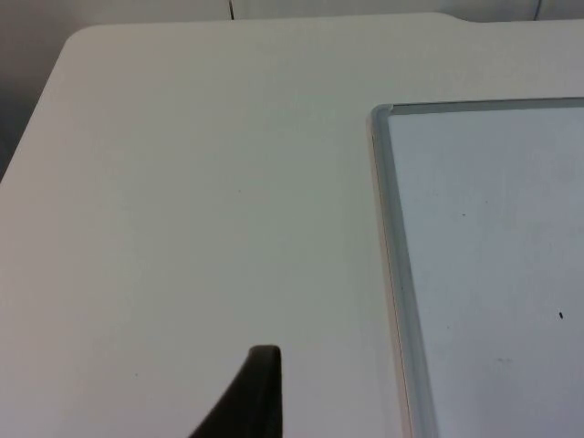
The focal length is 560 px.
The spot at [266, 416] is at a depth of 0.089 metres.
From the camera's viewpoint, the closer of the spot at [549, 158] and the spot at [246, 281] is the spot at [246, 281].
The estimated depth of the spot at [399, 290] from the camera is 0.443 metres.
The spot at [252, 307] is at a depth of 0.439 metres.
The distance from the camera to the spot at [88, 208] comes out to 0.515 metres.
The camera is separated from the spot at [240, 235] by 0.489 metres.
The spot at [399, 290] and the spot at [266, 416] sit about 0.366 metres from each other.
